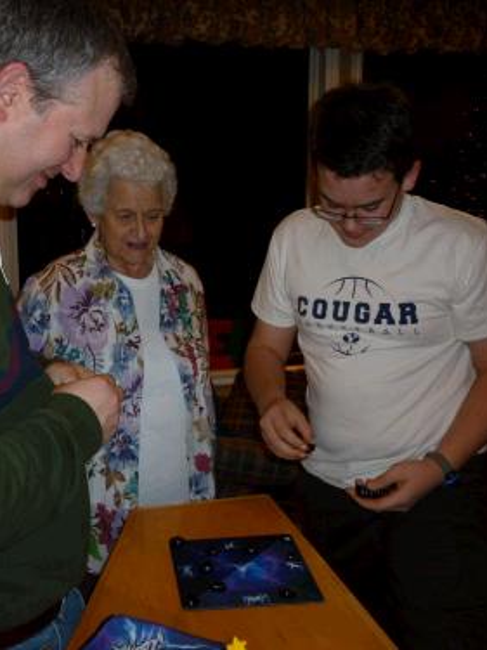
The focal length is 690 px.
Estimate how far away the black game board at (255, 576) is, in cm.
117.7
